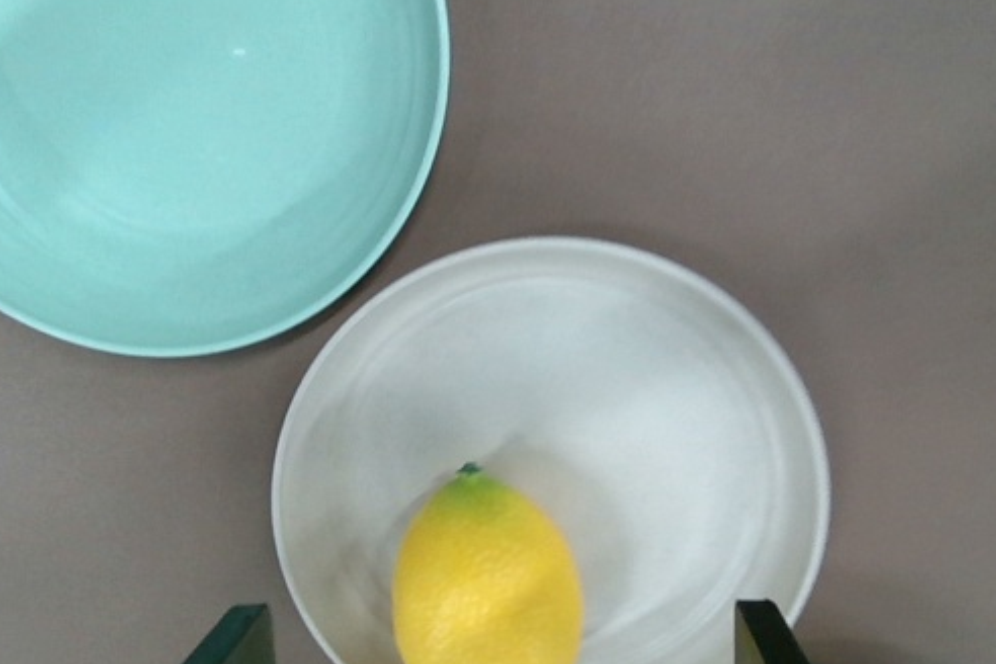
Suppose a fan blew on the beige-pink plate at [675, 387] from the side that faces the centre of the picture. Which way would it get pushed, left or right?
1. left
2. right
2.
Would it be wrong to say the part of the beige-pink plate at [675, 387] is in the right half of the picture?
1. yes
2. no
2.
